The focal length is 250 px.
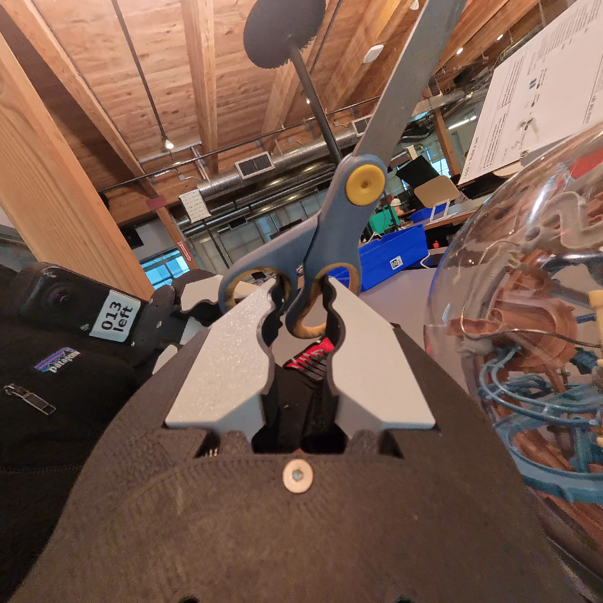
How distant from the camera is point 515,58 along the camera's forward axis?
52.2 cm

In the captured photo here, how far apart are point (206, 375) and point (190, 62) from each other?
13.686 feet

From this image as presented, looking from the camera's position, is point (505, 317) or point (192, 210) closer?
point (505, 317)

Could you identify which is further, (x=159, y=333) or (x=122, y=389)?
(x=122, y=389)

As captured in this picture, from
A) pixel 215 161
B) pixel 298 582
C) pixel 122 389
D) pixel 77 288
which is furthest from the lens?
pixel 215 161

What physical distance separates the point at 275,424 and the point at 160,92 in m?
4.304

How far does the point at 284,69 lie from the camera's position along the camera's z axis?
350.0cm

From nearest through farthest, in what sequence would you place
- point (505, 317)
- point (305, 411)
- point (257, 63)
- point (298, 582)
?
point (298, 582) → point (505, 317) → point (305, 411) → point (257, 63)

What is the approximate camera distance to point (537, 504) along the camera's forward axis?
0.107 meters

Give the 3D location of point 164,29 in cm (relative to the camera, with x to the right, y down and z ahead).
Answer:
(-134.6, -265.9, 247.8)

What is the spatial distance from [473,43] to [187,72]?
5427 mm

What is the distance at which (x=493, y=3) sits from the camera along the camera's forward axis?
150.59 inches

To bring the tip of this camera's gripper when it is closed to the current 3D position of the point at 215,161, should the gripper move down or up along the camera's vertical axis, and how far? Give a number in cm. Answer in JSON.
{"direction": "up", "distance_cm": 255.7}

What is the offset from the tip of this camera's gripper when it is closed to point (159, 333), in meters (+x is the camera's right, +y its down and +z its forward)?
(-0.114, 0.040, 0.049)

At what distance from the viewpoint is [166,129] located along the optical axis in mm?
3835

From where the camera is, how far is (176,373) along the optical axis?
0.246 ft

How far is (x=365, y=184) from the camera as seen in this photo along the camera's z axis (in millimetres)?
108

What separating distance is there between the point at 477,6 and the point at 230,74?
13.148 ft

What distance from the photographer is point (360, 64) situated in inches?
151.25

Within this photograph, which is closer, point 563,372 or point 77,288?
point 563,372

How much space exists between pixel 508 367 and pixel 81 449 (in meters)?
0.269

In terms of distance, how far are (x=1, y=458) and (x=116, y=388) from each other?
3.82 inches

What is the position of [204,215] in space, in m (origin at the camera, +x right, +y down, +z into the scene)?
(-1.100, -0.971, 2.872)

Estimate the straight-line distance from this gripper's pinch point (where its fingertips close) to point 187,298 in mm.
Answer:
101

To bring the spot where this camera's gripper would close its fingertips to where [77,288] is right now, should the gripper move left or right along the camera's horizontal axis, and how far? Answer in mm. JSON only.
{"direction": "left", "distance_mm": 163}

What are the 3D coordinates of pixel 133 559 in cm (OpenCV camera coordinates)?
(-2.6, 4.0, 4.0)

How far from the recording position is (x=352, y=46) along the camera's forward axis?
3.806 metres
